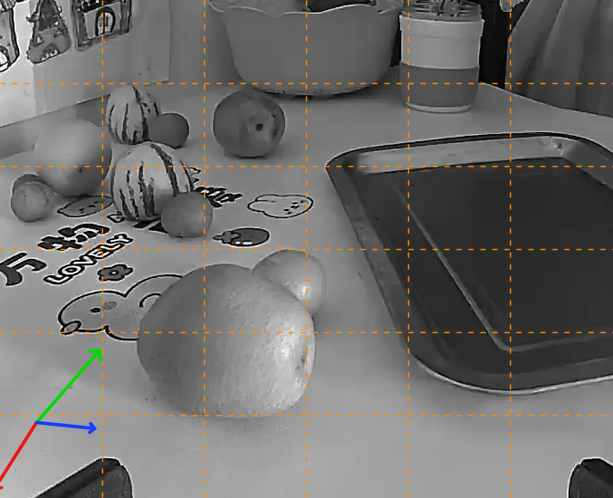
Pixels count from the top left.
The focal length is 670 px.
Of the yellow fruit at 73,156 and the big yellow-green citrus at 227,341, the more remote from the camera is the yellow fruit.
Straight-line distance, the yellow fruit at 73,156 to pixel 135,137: 13.6 cm.
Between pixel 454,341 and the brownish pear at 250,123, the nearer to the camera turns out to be pixel 454,341.
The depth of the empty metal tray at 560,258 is 34.5 cm.
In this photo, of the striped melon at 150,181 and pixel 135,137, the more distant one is pixel 135,137.
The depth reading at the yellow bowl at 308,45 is 64.0 cm.
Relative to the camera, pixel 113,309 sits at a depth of 31.6 cm.
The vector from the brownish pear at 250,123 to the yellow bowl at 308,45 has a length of 18.0 cm.
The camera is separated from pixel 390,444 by 22.8 cm.
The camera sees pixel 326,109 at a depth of 66.1 cm.
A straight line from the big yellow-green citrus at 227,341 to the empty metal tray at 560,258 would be 20.8 cm long.
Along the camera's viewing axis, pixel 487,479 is 20.9 cm out.
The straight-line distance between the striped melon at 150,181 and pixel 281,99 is 33.2 cm.
